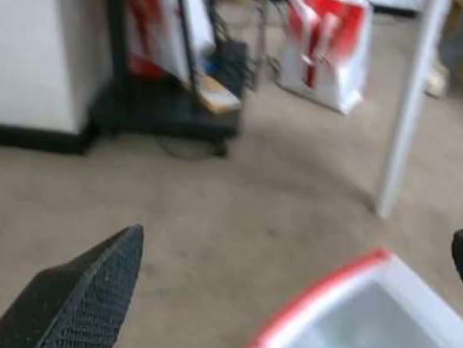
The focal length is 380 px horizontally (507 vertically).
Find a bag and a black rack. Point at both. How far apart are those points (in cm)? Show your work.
Bag: at (329, 24), depth ~ 128.0 cm
Black rack: at (153, 106), depth ~ 105.1 cm
Gap in the image plane ~ 59.3 cm
Depth gap = 128.0 - 105.1 = 22.9 cm
Straight-line distance = sqrt(gap in the image plane**2 + depth gap**2) = sqrt(59.3**2 + 22.9**2) = 63.6 cm
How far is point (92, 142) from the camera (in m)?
1.026
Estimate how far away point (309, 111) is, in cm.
136.0
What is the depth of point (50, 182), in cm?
88.5
